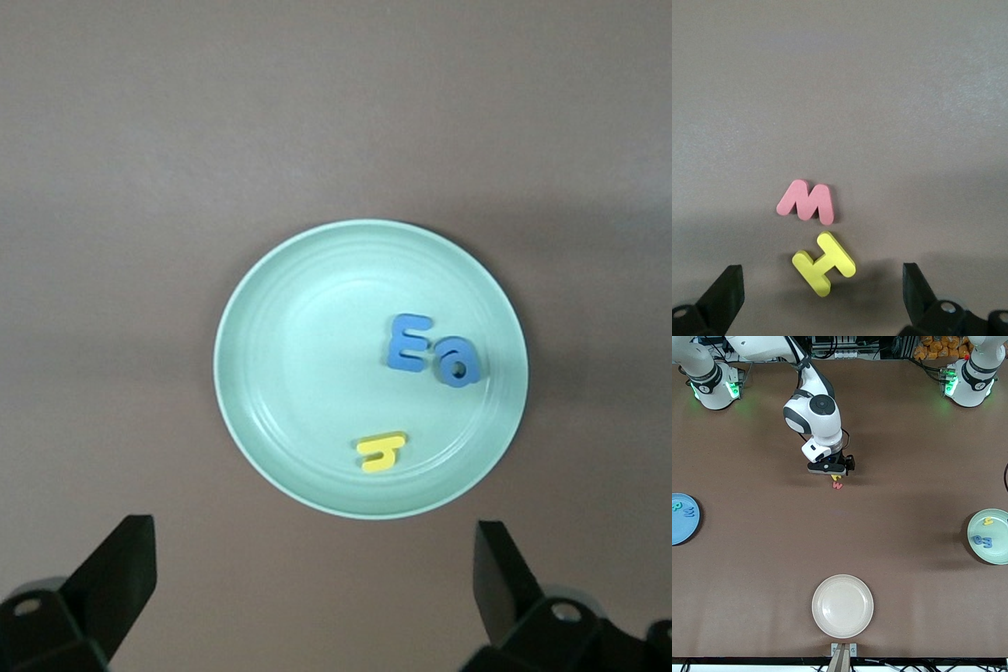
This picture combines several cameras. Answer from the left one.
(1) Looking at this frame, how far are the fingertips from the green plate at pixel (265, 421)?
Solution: 220 millimetres.
